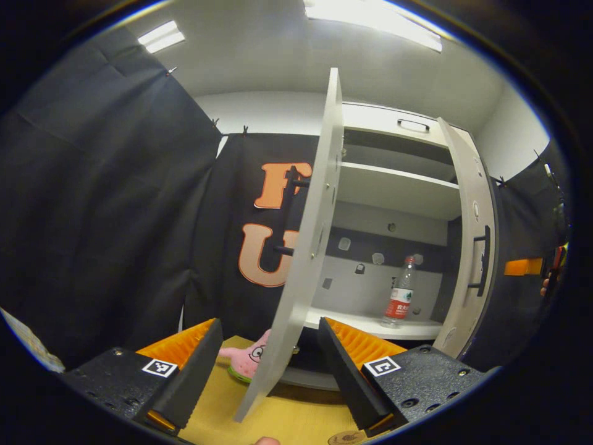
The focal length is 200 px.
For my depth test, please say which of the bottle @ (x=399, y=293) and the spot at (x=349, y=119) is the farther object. I'd go with the spot at (x=349, y=119).
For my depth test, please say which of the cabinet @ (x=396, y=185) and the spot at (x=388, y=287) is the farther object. I'd go with the spot at (x=388, y=287).
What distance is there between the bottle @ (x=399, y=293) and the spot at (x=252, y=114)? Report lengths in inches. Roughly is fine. The distance is about 64 in.
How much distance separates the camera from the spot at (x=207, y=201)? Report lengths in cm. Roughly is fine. I'd estimate 98 cm.
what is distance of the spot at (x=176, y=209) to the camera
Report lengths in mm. Around 784 mm.
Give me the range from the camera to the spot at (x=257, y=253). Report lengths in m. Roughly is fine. The spot at (x=257, y=253) sits about 0.92 m away.
